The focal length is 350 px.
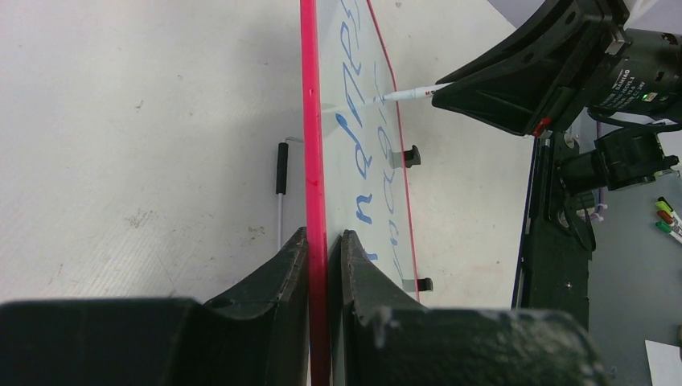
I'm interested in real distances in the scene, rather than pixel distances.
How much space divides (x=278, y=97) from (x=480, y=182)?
306mm

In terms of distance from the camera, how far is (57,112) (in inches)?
10.93

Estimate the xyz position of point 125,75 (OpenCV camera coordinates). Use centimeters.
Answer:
(-19.1, -11.0, 30.9)

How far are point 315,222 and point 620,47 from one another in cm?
22.7

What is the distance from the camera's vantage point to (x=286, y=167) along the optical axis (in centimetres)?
35.7

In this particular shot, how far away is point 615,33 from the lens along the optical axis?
0.213 m

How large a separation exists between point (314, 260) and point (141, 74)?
11.54 inches

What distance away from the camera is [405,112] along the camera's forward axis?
1.511 ft

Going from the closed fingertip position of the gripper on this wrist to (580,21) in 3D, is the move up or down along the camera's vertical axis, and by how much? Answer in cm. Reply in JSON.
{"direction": "up", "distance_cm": 12.7}

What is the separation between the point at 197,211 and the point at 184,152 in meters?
0.056

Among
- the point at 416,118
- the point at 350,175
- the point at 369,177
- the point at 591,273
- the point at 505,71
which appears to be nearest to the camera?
the point at 350,175

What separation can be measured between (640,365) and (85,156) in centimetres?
82.3

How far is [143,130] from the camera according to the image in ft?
0.998

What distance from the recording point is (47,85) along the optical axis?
27.9 cm

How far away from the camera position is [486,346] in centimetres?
3.2

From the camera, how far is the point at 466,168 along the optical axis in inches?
19.28

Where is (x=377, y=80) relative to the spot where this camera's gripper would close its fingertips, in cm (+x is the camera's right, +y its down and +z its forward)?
(3.7, -11.5, 14.2)

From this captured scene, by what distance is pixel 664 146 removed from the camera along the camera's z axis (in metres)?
0.462

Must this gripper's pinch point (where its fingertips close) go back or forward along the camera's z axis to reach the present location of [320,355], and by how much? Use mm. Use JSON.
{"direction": "back", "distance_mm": 42}

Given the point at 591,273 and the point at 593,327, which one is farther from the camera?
the point at 591,273

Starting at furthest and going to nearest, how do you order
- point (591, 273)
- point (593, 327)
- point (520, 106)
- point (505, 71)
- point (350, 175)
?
point (591, 273) > point (593, 327) > point (520, 106) > point (505, 71) > point (350, 175)

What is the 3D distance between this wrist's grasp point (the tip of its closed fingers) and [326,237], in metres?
0.021

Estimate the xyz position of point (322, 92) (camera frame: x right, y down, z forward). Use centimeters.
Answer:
(-0.7, -4.4, 14.6)

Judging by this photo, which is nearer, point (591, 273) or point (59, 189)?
point (59, 189)

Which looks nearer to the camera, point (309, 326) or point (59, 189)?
point (309, 326)

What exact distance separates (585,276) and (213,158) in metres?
0.586

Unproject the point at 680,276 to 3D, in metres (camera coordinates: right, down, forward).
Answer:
(0.714, 0.165, 0.720)
